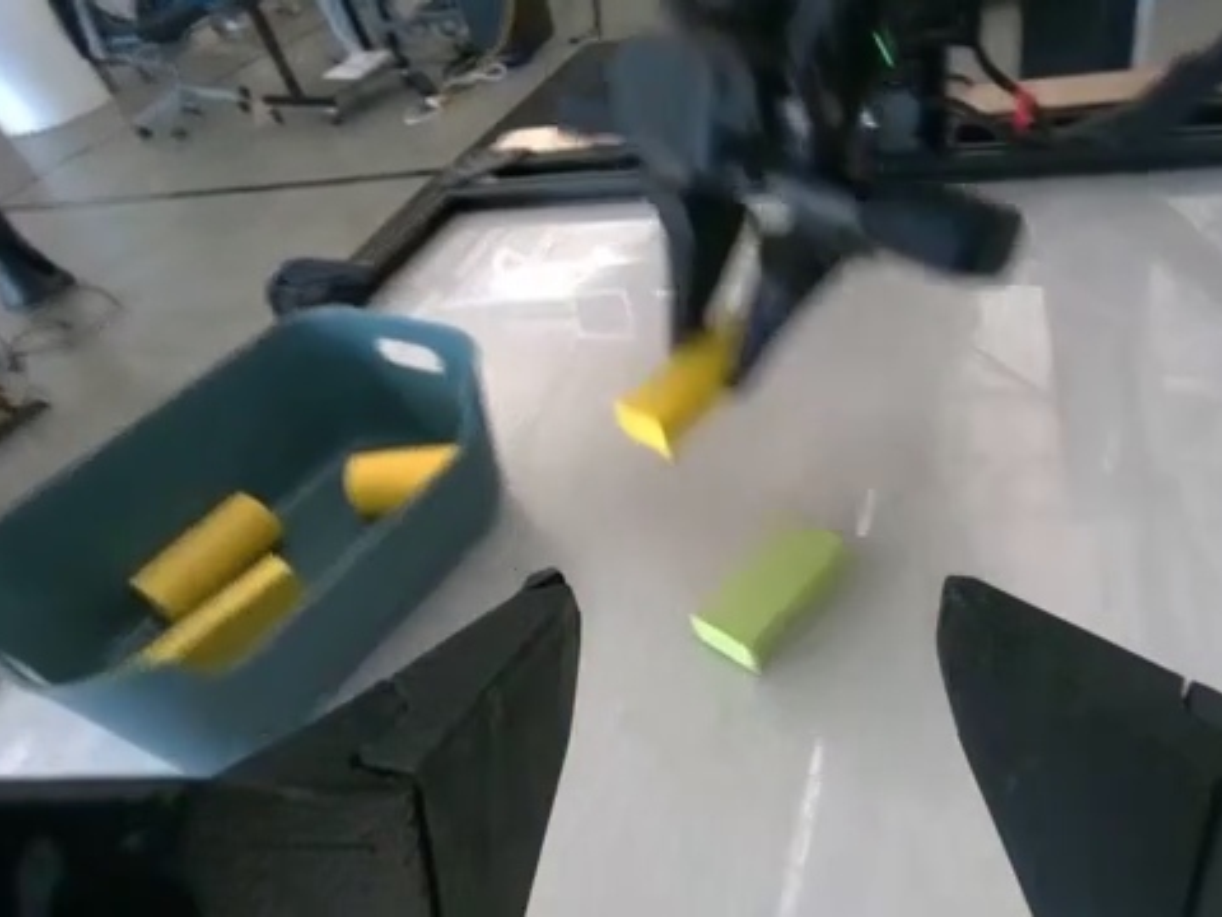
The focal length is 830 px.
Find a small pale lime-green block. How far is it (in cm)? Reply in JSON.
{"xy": [772, 589], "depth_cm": 31.5}
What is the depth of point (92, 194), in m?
3.951
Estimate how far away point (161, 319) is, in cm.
280.9
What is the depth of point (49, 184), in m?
4.095
